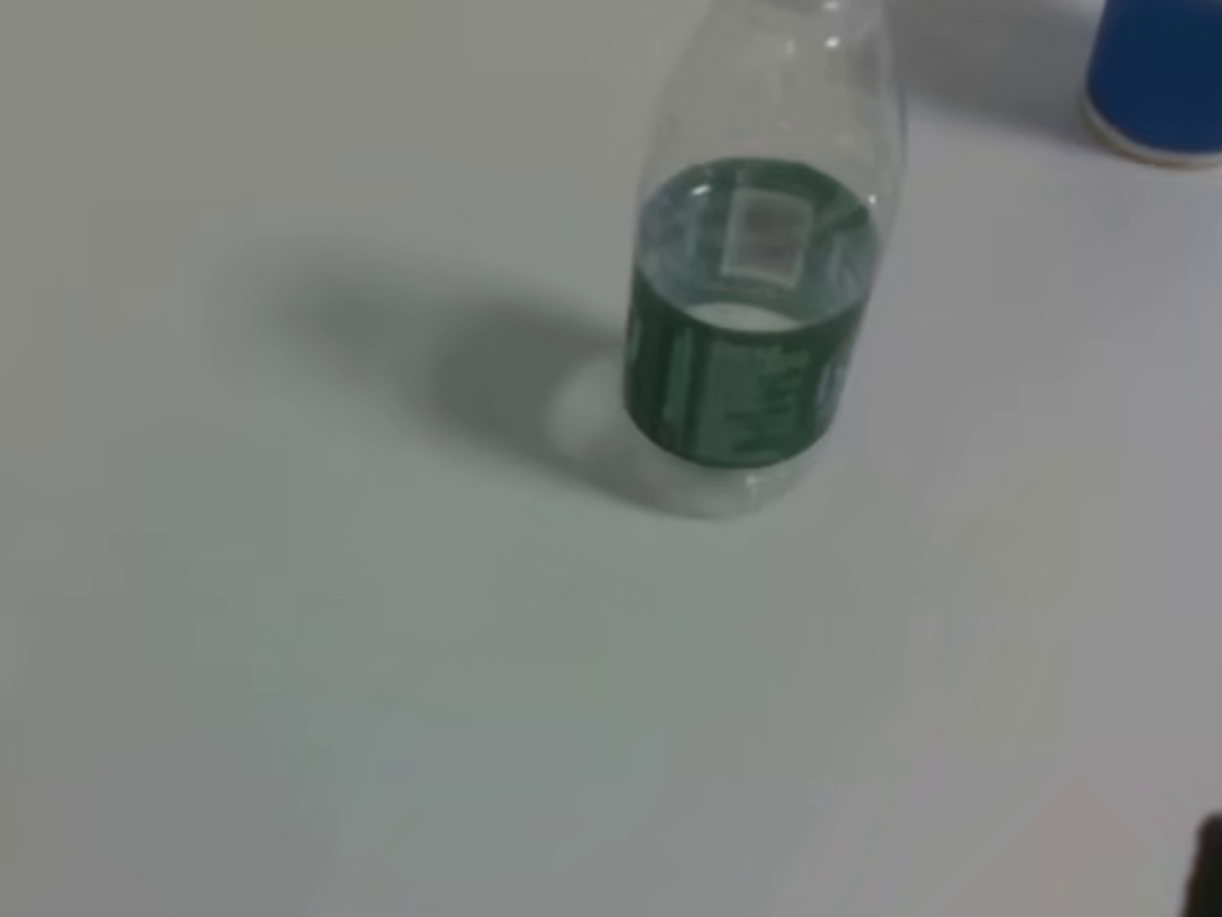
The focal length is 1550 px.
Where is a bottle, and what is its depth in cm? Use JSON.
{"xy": [772, 170], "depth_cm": 34.1}
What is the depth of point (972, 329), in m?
0.46
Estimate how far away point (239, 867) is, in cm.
35.8
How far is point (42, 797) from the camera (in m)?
0.37
